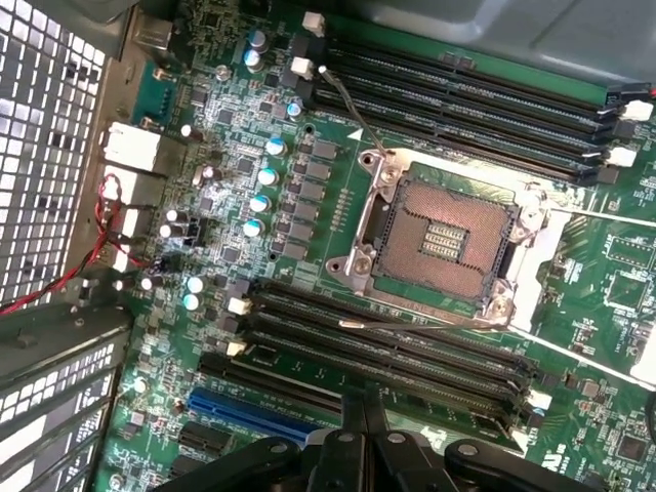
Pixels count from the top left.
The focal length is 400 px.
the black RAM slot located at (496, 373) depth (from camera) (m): 0.200
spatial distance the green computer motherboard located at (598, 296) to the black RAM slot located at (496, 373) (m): 0.063
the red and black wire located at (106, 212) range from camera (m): 0.195
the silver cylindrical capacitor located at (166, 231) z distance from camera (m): 0.200
